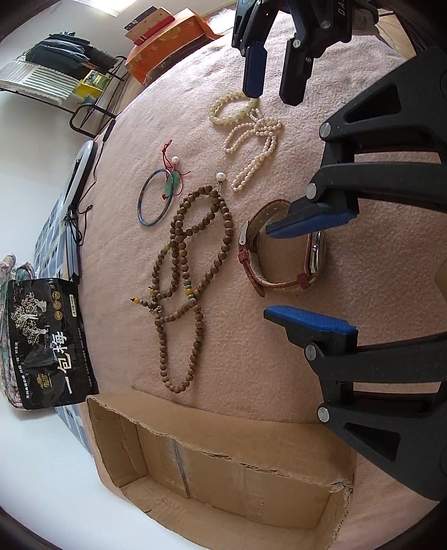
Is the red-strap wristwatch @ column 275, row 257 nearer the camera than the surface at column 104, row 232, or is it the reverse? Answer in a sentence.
The red-strap wristwatch @ column 275, row 257 is nearer the lens.
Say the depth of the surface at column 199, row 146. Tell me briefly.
Estimated at 20.1 centimetres.
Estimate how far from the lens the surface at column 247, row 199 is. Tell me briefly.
Looks like 16.1 centimetres.
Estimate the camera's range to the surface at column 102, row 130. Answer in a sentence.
It's 138.5 centimetres away.
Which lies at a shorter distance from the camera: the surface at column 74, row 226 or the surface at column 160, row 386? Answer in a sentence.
It looks like the surface at column 160, row 386 is nearer.
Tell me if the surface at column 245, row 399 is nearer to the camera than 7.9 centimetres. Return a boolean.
false
